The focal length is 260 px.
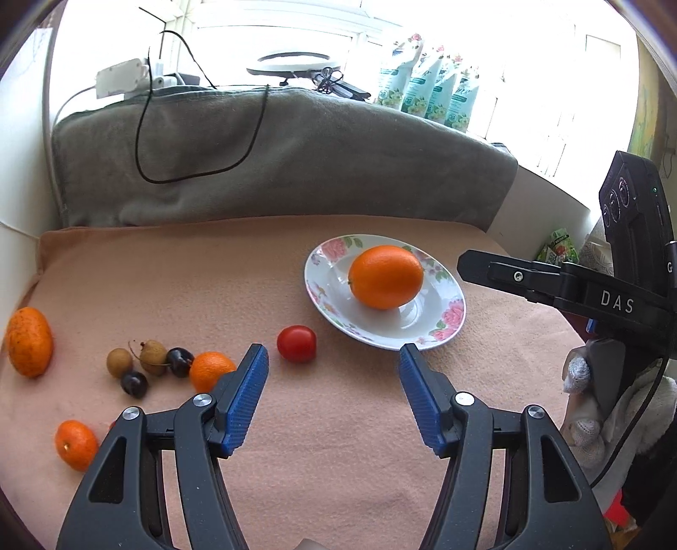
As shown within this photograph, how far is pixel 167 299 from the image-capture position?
232 millimetres

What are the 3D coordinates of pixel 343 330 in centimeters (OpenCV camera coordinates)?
(0.8, 4.0, 20.9)

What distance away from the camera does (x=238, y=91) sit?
245mm

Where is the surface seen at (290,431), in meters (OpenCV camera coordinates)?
(-0.031, 0.108, 0.163)

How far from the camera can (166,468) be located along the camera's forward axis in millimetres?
118

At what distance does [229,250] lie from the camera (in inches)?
12.04

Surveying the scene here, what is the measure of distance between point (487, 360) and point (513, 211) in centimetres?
45.0

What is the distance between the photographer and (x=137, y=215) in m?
0.28

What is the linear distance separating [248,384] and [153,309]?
7.93 inches

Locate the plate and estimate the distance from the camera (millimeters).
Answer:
[453, 315], 251 millimeters

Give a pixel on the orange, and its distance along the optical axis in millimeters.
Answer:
(386, 276), 246 millimeters

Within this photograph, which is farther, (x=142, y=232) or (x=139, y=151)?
(x=142, y=232)

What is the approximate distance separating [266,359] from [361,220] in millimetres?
319

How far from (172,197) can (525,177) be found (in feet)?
2.23

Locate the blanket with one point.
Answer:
(330,444)

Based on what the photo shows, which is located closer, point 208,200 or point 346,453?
point 346,453

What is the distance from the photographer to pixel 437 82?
0.42m

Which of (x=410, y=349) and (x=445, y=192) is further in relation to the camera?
(x=445, y=192)

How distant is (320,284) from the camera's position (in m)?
0.26

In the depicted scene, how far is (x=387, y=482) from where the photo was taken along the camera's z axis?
0.14 metres
